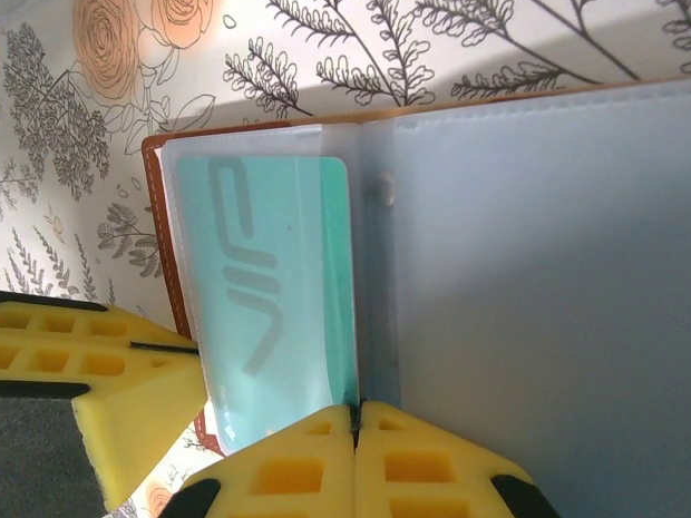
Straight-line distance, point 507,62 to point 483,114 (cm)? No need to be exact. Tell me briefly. Around 1 cm, point to point.
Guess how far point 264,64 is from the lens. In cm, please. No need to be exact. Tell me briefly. Looks like 10 cm.
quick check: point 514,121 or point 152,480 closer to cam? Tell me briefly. Point 514,121 sits closer.
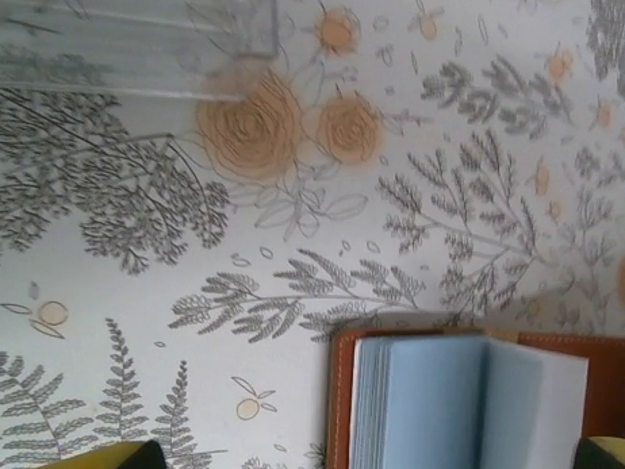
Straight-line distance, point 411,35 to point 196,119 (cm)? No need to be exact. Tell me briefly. Around 11 cm, point to point.
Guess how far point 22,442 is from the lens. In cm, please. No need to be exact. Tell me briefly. Looks like 16 cm.
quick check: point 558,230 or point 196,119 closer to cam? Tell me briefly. Point 196,119 sits closer.
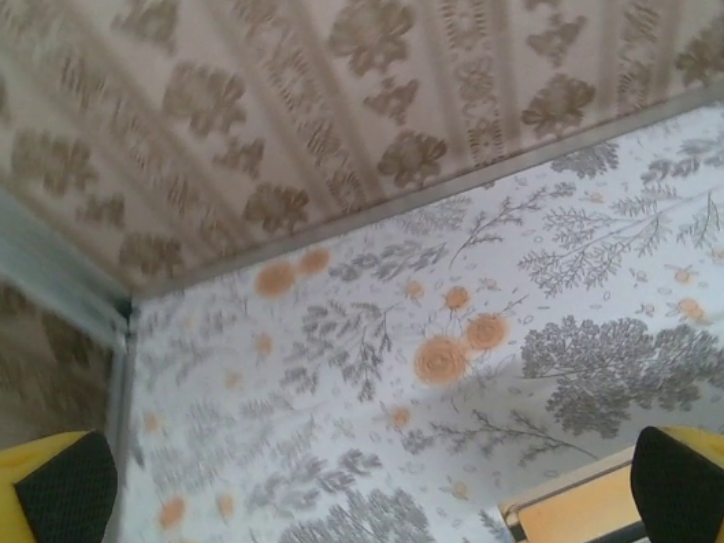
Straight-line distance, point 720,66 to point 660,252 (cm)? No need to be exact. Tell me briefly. Around 21 cm, point to point.
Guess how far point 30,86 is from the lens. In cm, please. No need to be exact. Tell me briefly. Looks like 39 cm.
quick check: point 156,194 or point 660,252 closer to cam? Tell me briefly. Point 660,252 sits closer.
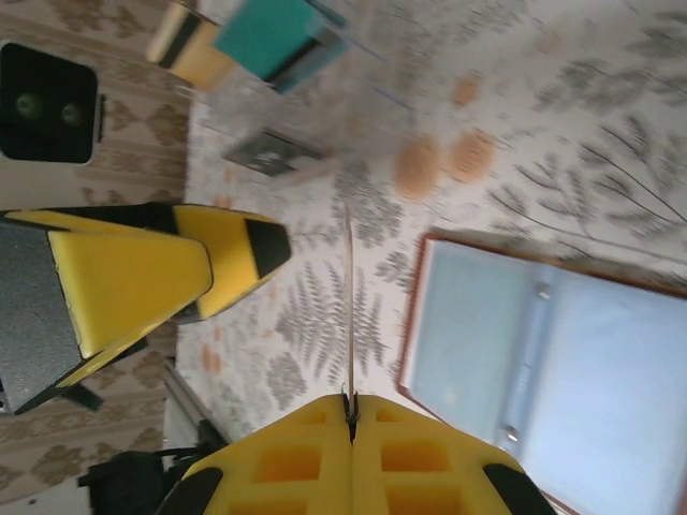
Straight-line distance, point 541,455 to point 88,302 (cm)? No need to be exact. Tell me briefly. Around 19 cm, point to point.
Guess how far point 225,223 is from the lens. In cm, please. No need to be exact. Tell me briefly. Looks like 19 cm.
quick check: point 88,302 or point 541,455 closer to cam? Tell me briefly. Point 88,302 sits closer.
